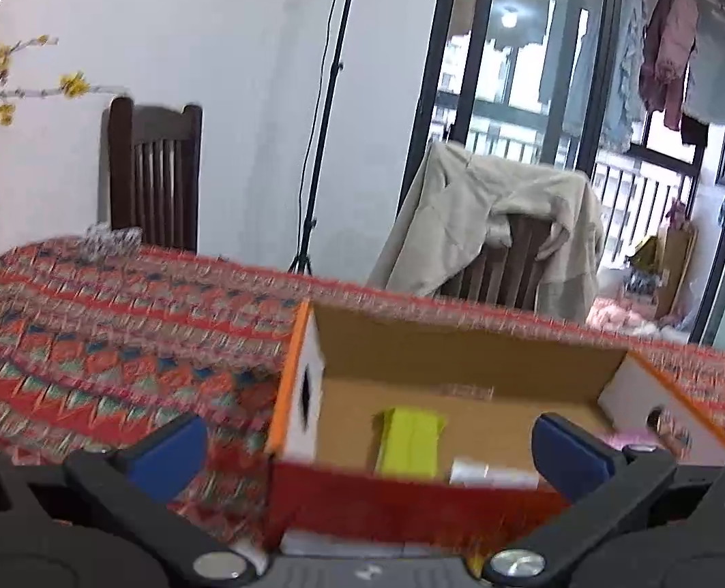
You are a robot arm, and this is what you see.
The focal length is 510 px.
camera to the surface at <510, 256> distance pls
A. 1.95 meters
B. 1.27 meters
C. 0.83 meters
B
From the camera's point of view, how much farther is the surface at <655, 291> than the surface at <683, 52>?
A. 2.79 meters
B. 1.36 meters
B
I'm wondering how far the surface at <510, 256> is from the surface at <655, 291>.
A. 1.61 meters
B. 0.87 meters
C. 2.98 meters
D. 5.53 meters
C
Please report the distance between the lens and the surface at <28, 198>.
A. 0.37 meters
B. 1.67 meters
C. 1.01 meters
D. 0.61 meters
D
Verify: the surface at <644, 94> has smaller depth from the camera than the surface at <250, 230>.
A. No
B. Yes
A
